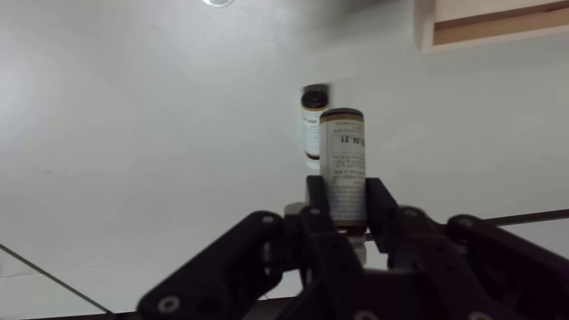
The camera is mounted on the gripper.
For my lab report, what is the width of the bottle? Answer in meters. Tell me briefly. About 0.023 metres, judging by the image.
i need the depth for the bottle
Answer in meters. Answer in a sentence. I'd say 0.162 metres.
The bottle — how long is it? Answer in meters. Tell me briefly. around 0.061 metres
